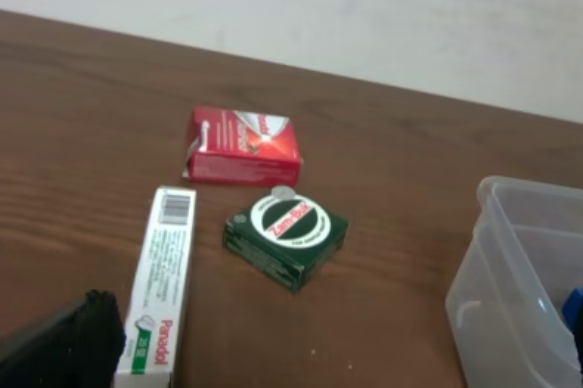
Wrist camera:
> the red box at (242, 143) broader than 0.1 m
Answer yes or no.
no
